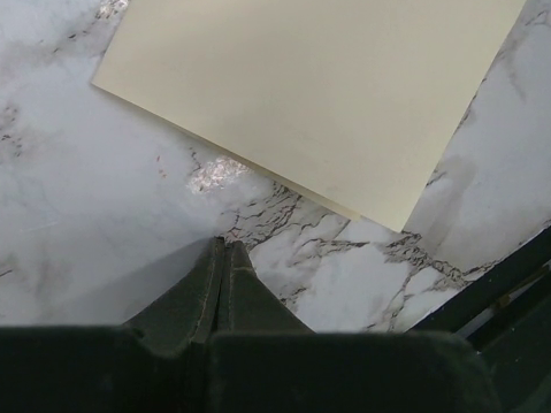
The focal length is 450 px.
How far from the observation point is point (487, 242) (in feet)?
0.67

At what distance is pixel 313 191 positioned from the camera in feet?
0.54

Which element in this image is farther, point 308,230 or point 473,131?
point 473,131

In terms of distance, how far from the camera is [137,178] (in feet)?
0.45

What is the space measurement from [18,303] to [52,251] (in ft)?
0.06

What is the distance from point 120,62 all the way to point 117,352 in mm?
112

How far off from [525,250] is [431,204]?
67mm

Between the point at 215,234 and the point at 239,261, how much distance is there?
32 mm

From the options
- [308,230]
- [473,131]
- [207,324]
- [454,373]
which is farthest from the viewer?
[473,131]

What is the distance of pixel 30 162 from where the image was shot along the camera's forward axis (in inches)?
4.84

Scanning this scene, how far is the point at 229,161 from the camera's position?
5.82 inches

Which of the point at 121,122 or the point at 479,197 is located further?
the point at 479,197

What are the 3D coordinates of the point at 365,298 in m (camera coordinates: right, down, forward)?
(0.035, 0.037, 0.183)

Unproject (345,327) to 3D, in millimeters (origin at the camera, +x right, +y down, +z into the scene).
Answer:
(28, 48, 182)

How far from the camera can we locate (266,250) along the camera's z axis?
160mm

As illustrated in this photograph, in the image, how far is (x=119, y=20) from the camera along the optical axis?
125 mm

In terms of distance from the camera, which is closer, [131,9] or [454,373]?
[454,373]

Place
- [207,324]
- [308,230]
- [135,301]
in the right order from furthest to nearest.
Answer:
[308,230]
[135,301]
[207,324]

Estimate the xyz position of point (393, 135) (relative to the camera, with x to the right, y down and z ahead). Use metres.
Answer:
(0.043, -0.026, 0.166)

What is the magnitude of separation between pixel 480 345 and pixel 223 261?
16.0 centimetres

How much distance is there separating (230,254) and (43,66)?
0.243 feet

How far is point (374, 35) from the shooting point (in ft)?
0.51

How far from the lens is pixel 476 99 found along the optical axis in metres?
0.19
